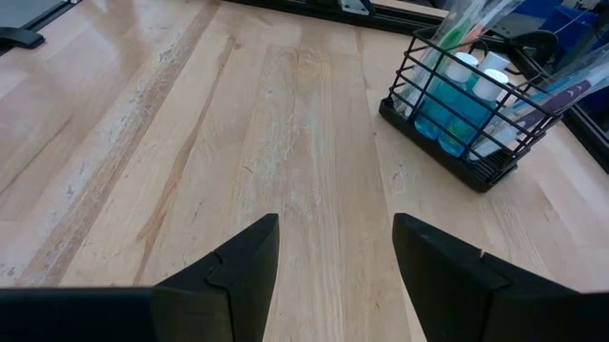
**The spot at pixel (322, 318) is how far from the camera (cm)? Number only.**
20.9

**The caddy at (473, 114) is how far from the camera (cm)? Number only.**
29.4

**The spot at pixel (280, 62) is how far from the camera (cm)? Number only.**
42.5

